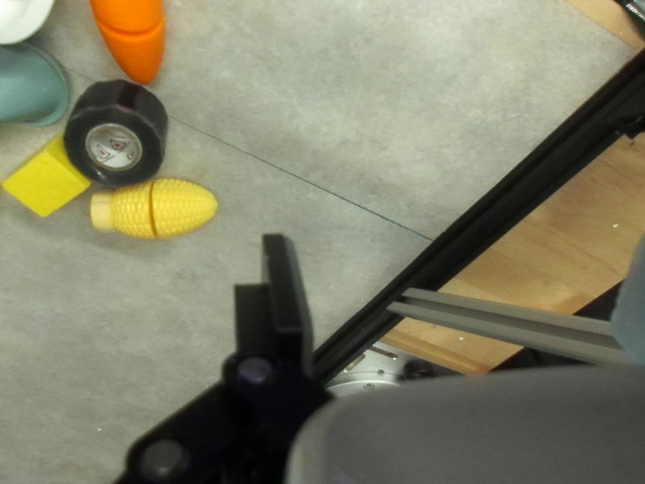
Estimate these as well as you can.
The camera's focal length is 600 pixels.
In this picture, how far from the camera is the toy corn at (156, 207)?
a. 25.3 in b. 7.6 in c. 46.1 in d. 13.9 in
d
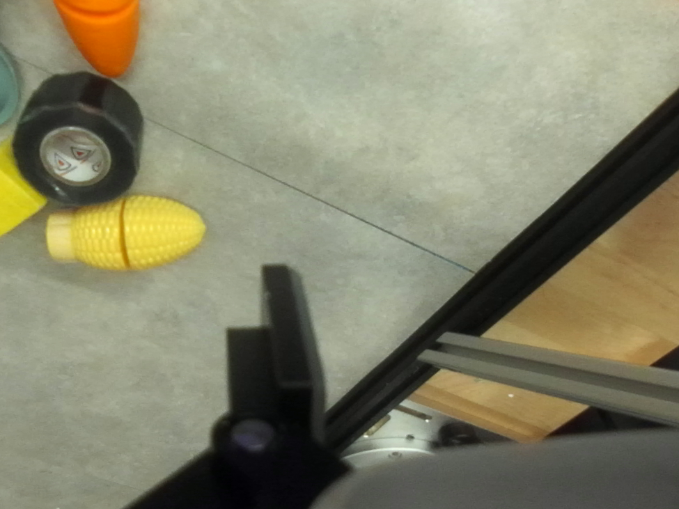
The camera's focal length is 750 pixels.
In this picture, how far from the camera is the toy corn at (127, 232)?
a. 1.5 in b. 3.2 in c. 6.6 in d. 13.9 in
d
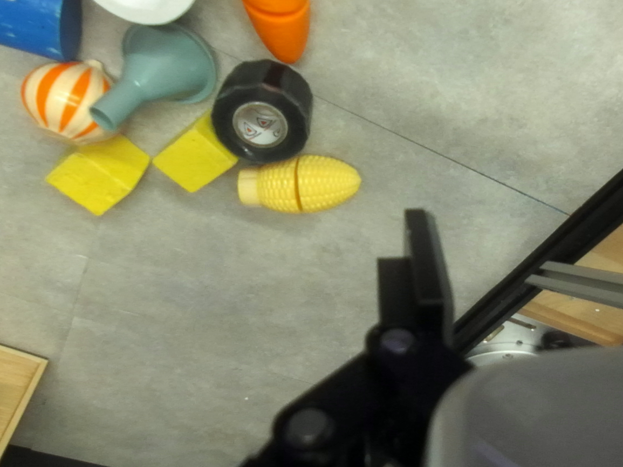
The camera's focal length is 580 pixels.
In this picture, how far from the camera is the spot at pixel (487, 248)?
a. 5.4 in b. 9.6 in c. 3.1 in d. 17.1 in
d
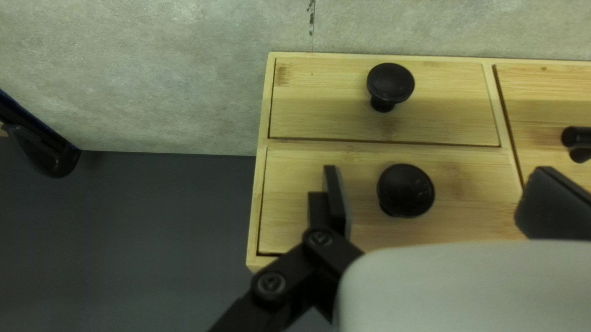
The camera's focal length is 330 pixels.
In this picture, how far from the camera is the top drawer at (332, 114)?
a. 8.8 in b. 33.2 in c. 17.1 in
a
